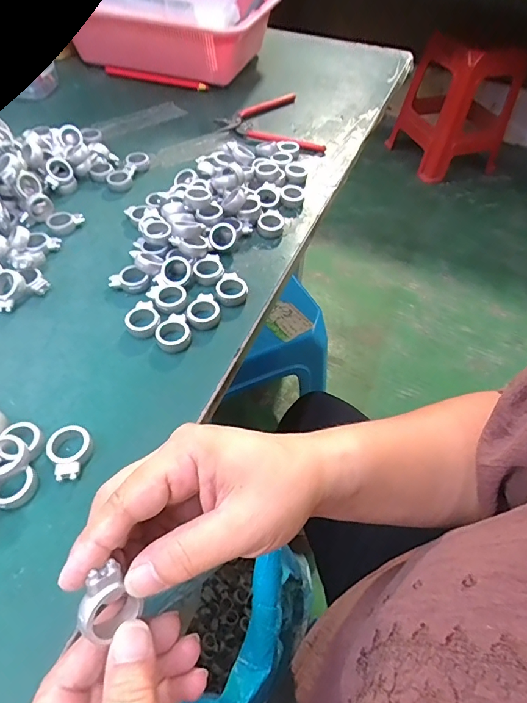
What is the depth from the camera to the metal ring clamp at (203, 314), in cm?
34.2
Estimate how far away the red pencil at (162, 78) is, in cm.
61.2
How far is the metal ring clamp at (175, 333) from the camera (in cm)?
32.8
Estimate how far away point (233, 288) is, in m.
0.353
